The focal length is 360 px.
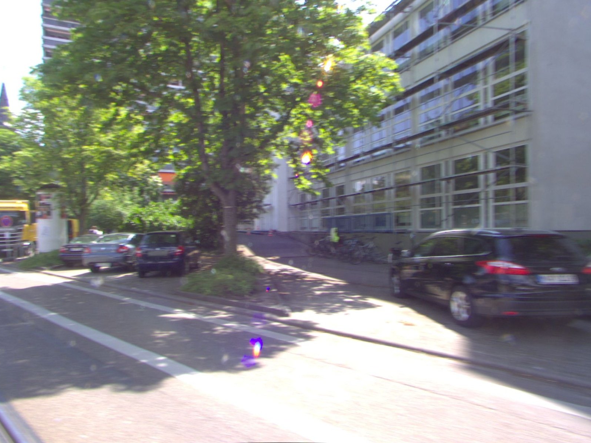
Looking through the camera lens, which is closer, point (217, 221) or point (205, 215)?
point (205, 215)

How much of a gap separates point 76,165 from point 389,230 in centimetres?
1651

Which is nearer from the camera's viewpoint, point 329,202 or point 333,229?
point 333,229

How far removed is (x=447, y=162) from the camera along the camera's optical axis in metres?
15.7

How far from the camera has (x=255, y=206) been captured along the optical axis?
64.4 ft

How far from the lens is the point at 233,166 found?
12078 millimetres

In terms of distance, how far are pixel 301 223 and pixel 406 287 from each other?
20877 mm

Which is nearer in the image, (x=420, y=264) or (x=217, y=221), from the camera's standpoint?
(x=420, y=264)

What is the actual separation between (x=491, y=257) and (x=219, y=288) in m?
5.29

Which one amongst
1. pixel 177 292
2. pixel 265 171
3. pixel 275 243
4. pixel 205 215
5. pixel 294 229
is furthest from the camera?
pixel 294 229

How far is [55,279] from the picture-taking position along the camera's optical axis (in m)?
11.8

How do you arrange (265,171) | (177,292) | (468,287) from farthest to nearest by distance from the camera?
(265,171) → (177,292) → (468,287)

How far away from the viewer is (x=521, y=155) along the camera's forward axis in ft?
49.3

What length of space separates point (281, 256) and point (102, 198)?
13.0m

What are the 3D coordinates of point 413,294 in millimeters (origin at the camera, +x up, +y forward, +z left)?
(-1453, 7589, -2421)

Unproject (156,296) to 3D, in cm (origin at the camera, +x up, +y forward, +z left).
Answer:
(-175, 866, 339)

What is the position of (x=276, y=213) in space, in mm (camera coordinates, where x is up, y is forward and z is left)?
(589, 28259, 1499)

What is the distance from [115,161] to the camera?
21717 millimetres

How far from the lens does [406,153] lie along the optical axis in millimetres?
17572

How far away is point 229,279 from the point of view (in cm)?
858

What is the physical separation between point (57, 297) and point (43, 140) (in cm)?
1282

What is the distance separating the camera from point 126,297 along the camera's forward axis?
8.44 metres

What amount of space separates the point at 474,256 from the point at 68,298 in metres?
8.48
